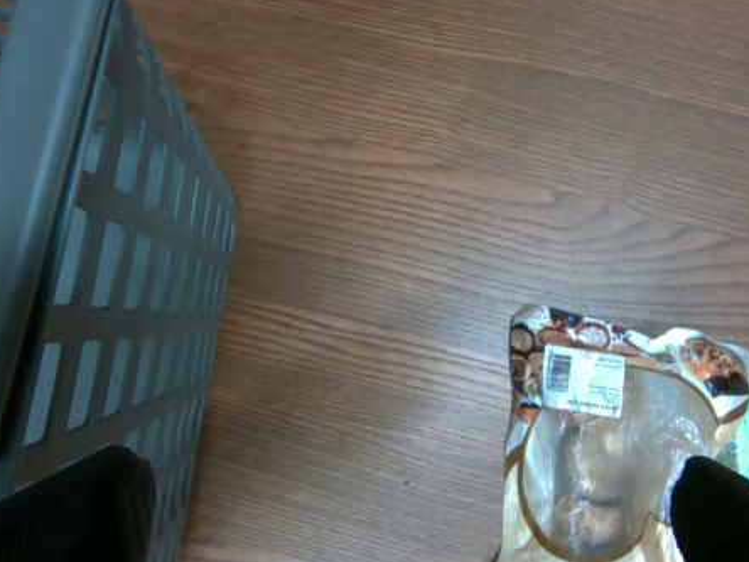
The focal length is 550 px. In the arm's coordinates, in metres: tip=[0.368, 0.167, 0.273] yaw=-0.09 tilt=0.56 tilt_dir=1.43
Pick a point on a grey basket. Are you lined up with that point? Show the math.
Grey basket: at (53, 199)
Spot straight below the gripper: (391, 379)
Error right in the picture ≈ -0.066 m
Error up in the picture ≈ 0.049 m
Picture right, in the arm's axes = (cos(yaw), sin(yaw)) = (cos(-0.09), sin(-0.09)) = (0.996, -0.090)
Picture up, in the arm's axes = (-sin(yaw), cos(yaw)) = (0.090, 0.996)
Move = error right * picture right + error up * picture up = -0.066 * (0.996, -0.090) + 0.049 * (0.090, 0.996) = (-0.061, 0.055) m
Goal = tip + move = (0.368, 0.167) + (-0.061, 0.055) = (0.307, 0.222) m
Length of the move = sqrt((-0.061)^2 + 0.055^2) = 0.082 m
Lined up (within 0.02 m)? 0.082 >= 0.02, so no
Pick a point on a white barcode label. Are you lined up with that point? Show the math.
White barcode label: at (584, 372)
Spot straight below the gripper: (391, 379)
Error right in the picture ≈ 0.120 m
Error up in the picture ≈ 0.008 m
Picture right, in the arm's axes = (cos(yaw), sin(yaw)) = (cos(-0.09), sin(-0.09)) = (0.996, -0.090)
Picture up, in the arm's axes = (-sin(yaw), cos(yaw)) = (0.090, 0.996)
Move = error right * picture right + error up * picture up = 0.120 * (0.996, -0.090) + 0.008 * (0.090, 0.996) = (0.120, -0.003) m
Goal = tip + move = (0.368, 0.167) + (0.120, -0.003) = (0.488, 0.164) m
Length of the move = sqrt(0.120^2 + (-0.003)^2) = 0.120 m
Lined up (within 0.02 m)? 0.120 >= 0.02, so no
